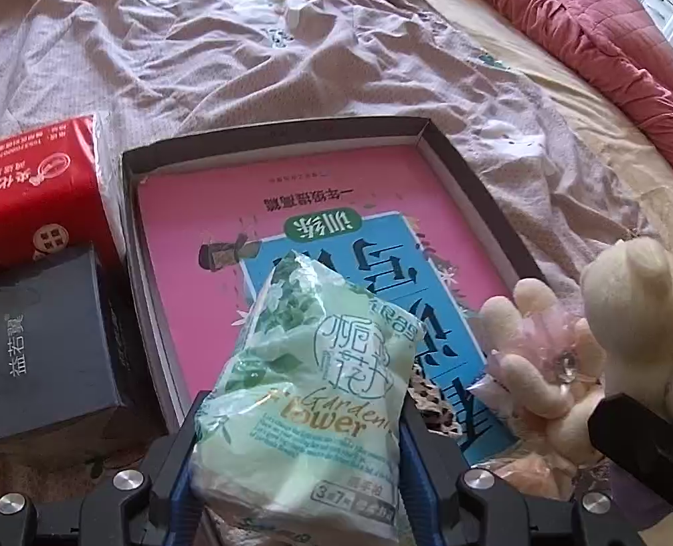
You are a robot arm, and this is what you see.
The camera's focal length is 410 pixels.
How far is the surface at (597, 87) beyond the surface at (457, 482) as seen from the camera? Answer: From the camera, the surface at (597, 87) is more distant than the surface at (457, 482) by 50.9 cm.
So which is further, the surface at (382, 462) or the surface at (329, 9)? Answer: Between the surface at (382, 462) and the surface at (329, 9), the greater distance from the camera belongs to the surface at (329, 9).
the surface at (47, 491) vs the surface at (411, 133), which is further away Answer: Of the pair the surface at (47, 491) and the surface at (411, 133), the one farther out is the surface at (411, 133).
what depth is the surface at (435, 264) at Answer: The camera sees the surface at (435, 264) at a depth of 25.9 cm.
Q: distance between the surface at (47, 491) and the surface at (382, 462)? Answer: Measured in 3D, the distance from the surface at (47, 491) to the surface at (382, 462) is 17.4 cm.
